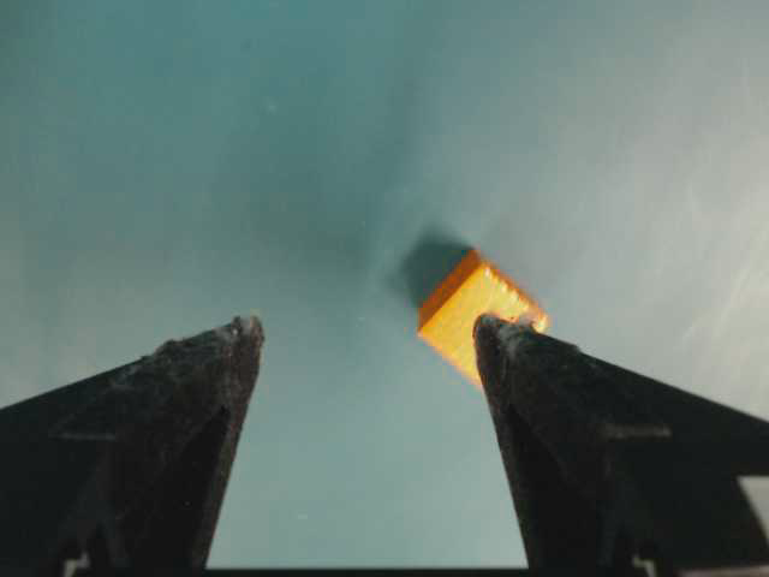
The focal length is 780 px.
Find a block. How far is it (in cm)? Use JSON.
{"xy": [469, 304], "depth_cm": 21.2}
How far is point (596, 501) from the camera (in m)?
0.092
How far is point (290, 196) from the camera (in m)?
0.229
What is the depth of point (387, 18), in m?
0.215
